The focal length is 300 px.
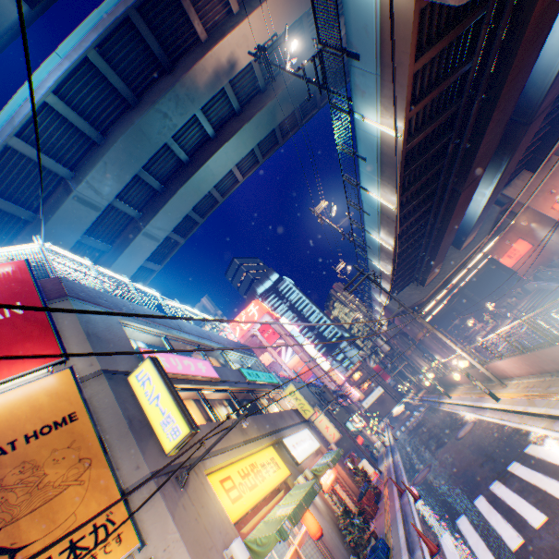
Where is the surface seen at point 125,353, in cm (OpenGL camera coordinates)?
(-178, -85, -340)

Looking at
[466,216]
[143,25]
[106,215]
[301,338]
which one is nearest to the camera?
[143,25]

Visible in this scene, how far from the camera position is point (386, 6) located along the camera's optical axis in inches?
319

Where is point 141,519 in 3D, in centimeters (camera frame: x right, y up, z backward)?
(-277, -482, -591)

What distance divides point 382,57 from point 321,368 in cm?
5079

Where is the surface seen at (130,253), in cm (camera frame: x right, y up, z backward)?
(-1178, 205, -2329)

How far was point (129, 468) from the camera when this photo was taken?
6.47m

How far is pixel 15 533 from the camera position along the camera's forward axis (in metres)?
5.14

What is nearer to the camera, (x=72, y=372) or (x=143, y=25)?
(x=72, y=372)

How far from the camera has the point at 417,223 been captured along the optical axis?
2017 cm

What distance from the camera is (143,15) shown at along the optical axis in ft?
53.1

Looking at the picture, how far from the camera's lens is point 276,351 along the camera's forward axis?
184ft

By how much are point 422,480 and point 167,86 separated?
25.7m

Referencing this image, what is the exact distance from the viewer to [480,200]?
77.9 feet

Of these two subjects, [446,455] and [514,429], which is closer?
[514,429]

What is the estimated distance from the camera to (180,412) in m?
7.58

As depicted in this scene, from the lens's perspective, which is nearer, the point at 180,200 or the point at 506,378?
the point at 506,378

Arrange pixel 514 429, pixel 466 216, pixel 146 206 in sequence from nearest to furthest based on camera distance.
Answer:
pixel 514 429 → pixel 146 206 → pixel 466 216

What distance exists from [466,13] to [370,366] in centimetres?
7423

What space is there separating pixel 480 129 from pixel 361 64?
252 inches

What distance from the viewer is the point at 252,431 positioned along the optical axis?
1216 centimetres

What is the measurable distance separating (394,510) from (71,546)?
13.3 m

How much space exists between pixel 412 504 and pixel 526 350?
319 inches
